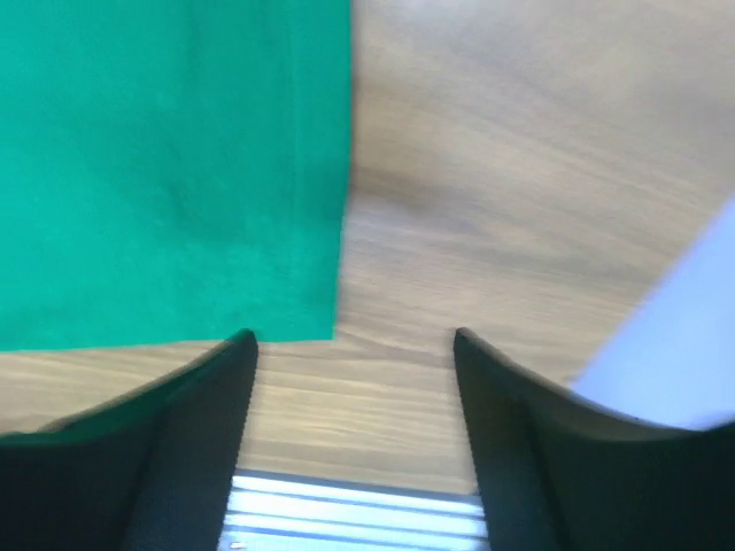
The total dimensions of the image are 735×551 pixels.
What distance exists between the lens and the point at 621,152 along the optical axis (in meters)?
0.182

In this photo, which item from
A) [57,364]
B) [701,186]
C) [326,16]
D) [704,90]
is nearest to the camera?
[326,16]

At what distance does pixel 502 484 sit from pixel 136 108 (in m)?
0.164

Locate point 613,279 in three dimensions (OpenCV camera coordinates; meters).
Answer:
(0.121, 0.001, 0.223)

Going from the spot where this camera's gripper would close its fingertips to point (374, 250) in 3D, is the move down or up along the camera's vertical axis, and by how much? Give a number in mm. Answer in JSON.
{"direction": "up", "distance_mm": 32}

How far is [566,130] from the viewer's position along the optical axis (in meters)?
0.175

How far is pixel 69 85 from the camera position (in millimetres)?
152

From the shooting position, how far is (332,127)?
16.7 centimetres

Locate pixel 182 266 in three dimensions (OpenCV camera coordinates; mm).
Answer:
(-82, -5, 195)

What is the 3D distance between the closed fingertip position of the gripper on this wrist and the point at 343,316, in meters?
0.072

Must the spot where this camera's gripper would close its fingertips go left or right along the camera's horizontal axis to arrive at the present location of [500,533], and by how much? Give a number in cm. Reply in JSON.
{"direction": "right", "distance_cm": 3.4}

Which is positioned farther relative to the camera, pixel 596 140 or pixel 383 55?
pixel 596 140

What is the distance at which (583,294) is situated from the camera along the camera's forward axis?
8.93 inches

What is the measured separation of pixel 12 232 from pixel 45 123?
0.053 m

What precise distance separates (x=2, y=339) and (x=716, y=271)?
341mm

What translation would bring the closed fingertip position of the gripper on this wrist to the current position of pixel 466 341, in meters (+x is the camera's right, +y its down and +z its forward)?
(0.034, -0.001, -0.019)

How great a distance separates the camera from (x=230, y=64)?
0.152m

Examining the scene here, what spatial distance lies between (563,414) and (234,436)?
8.6 cm

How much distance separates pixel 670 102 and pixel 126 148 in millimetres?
207

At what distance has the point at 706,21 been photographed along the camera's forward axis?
0.156 meters

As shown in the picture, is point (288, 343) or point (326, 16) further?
point (288, 343)

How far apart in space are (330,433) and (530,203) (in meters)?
0.176

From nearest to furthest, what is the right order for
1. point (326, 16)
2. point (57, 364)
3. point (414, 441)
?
point (326, 16) < point (57, 364) < point (414, 441)

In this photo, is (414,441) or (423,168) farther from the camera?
(414,441)

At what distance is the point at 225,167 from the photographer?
0.172 metres

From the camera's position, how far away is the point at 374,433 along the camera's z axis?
0.908ft

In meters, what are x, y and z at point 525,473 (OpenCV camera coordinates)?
(0.027, 0.034, 0.078)
